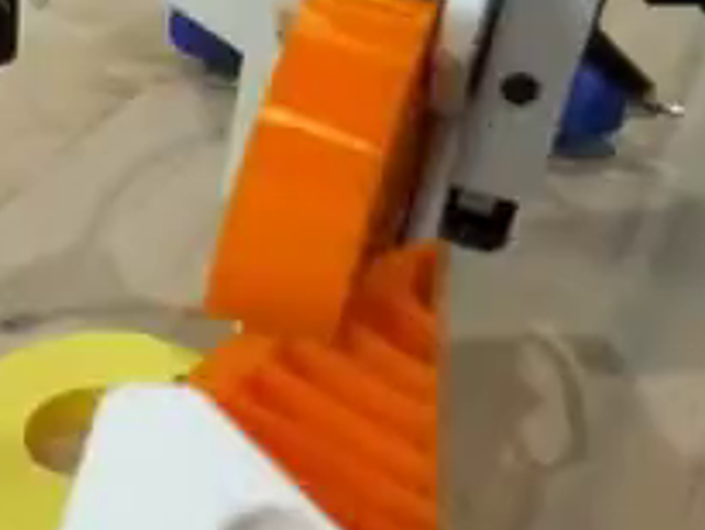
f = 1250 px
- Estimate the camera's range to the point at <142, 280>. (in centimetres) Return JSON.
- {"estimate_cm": 45.9}
